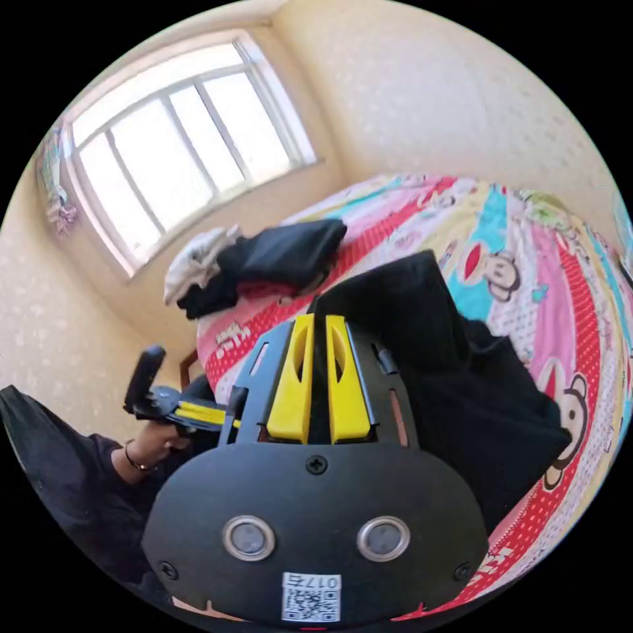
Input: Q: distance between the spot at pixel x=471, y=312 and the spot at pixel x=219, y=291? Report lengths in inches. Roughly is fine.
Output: about 30 in
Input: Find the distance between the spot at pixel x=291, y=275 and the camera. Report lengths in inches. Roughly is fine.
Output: about 20 in
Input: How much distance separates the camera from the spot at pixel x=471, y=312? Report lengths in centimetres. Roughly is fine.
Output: about 32 cm
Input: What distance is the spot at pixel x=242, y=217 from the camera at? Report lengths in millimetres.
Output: about 1403 mm
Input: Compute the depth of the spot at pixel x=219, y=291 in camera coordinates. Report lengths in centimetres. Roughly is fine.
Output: about 62 cm
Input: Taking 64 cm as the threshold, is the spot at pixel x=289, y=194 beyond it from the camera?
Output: yes
